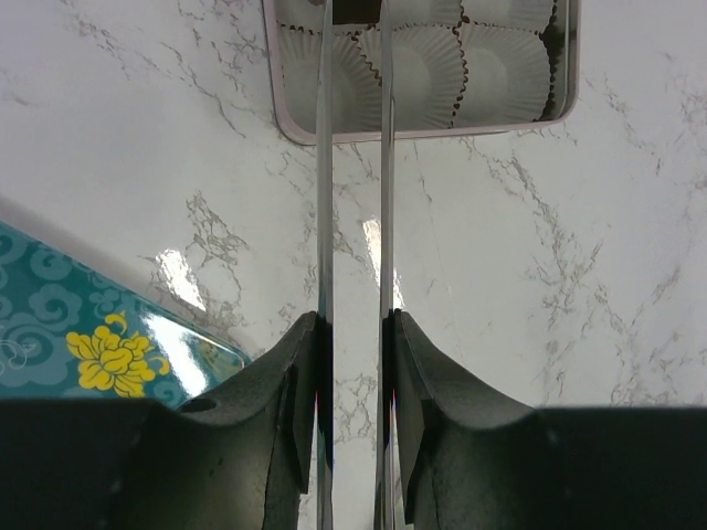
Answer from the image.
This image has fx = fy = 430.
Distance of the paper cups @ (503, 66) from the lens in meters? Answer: Approximately 0.294 metres
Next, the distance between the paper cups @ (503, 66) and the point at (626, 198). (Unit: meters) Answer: Approximately 0.159 metres
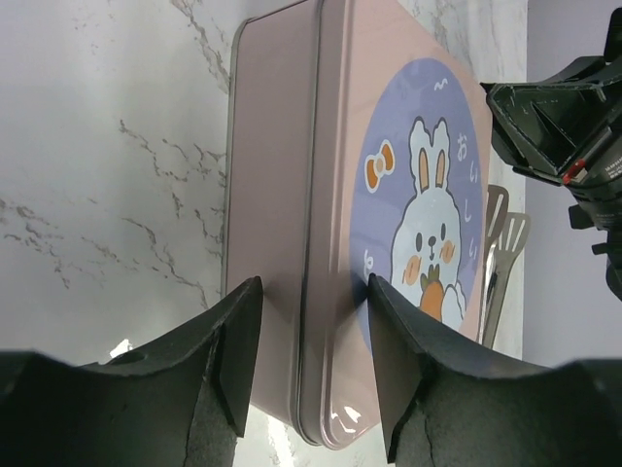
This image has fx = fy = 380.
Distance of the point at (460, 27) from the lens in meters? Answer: Approximately 0.367 metres
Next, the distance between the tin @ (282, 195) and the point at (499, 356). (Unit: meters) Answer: Approximately 0.095 metres
